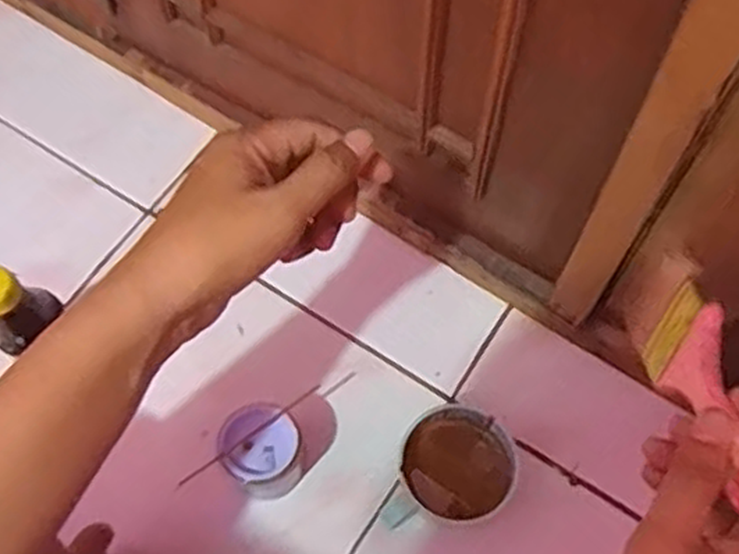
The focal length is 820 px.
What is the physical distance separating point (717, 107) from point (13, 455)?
1.164ft

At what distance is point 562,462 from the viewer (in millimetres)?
602

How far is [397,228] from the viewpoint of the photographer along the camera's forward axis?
0.661 meters

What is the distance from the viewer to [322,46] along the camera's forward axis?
1.829ft

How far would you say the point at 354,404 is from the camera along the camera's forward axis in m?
0.629

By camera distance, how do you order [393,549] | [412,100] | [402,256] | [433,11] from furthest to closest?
1. [402,256]
2. [393,549]
3. [412,100]
4. [433,11]

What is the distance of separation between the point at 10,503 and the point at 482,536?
33.9 cm

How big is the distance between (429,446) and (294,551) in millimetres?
126

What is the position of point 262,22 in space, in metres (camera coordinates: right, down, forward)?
(-0.076, -0.181, 0.588)

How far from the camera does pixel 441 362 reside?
0.644 m

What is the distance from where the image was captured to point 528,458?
60.7 centimetres

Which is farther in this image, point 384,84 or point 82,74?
point 82,74

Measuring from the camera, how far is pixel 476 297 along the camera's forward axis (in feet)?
2.173

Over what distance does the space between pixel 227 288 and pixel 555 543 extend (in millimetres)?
339

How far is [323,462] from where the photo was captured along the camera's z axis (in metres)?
0.609

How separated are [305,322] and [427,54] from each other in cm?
25.2

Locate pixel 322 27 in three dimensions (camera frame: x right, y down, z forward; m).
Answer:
(-0.031, -0.163, 0.539)

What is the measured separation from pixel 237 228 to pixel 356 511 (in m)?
0.303

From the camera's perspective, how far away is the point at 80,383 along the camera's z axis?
1.172ft

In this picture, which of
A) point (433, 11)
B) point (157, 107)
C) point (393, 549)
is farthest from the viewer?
point (157, 107)

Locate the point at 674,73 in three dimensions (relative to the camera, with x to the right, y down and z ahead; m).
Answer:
(0.138, -0.092, 0.374)

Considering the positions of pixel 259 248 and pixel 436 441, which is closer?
pixel 259 248

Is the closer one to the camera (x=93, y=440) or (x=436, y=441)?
(x=93, y=440)
